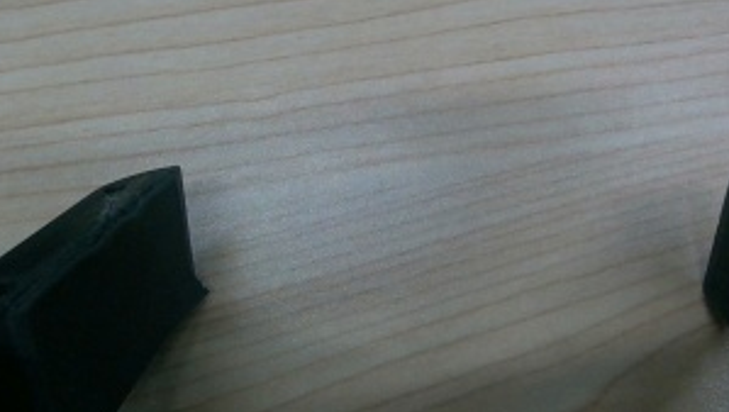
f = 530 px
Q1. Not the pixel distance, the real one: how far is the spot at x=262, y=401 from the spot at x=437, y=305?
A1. roughly 3.4 cm

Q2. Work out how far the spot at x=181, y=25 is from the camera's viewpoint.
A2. Roughly 12.2 cm from the viewpoint.

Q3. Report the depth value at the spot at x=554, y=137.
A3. Looks like 10.6 cm.

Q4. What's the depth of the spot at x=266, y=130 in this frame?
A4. About 11.0 cm.

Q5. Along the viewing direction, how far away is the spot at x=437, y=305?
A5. Looks like 9.5 cm.

